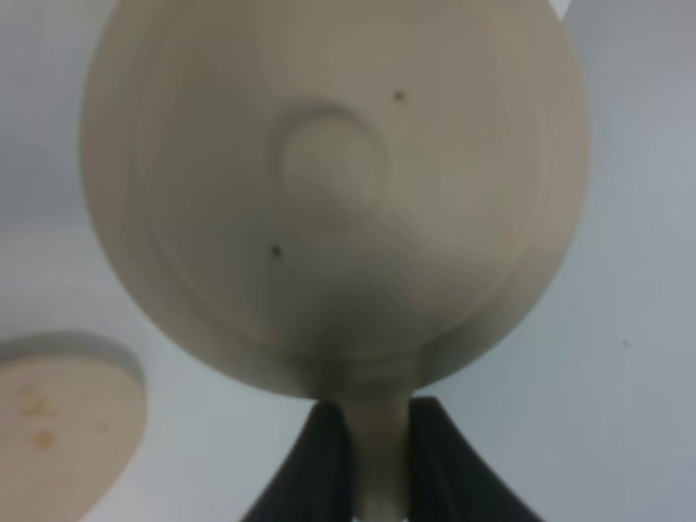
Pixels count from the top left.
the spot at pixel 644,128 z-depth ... 13.9in
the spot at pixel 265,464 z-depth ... 14.8in
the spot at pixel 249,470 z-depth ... 14.4in
